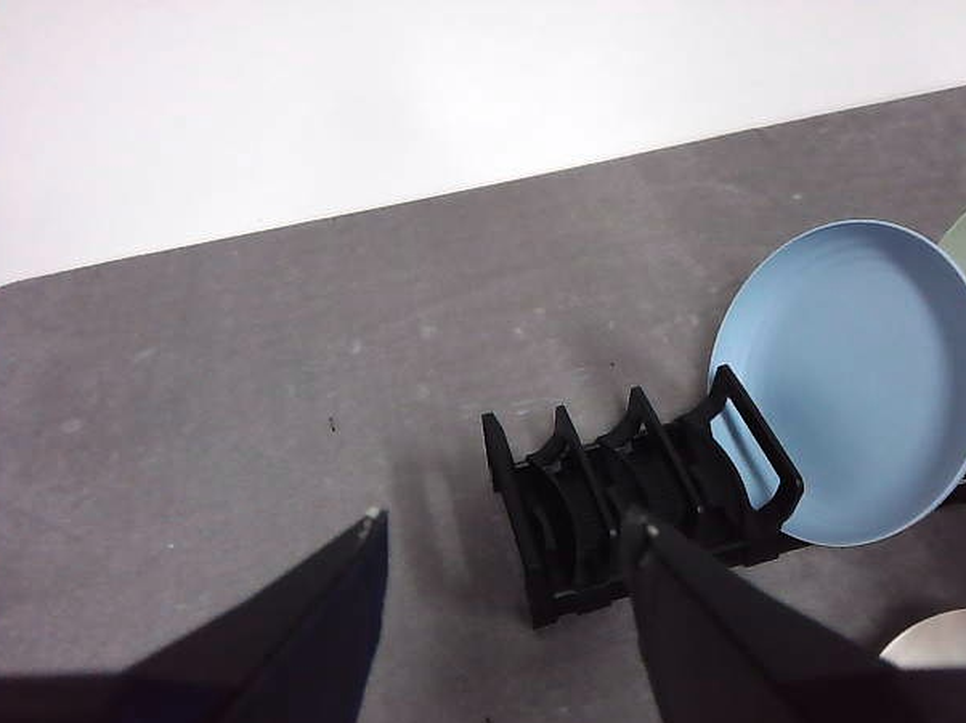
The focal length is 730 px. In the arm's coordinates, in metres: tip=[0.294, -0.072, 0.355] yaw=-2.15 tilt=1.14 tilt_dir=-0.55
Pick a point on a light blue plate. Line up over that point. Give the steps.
Light blue plate: pixel (856, 377)
Where the gripper would land: below the picture
Offset right in the picture ≈ 0.209 m
Offset up in the picture ≈ 0.269 m
Picture right, in the arm's axes = (cos(yaw), sin(yaw)) = (cos(-2.15), sin(-2.15)) = (-0.547, -0.837)
Picture up, in the arm's axes = (-sin(yaw), cos(yaw)) = (0.837, -0.547)
Move = offset right · picture right + offset up · picture up = 0.209 · (-0.547, -0.837) + 0.269 · (0.837, -0.547) = (0.111, -0.322) m
Target = tip + move = (0.294, -0.072) + (0.111, -0.322) = (0.405, -0.394) m
Length of the move = √(0.111² + (-0.322)²) = 0.341 m
Lined up before moving (within 0.02 m)? 0.341 ≥ 0.02, so no
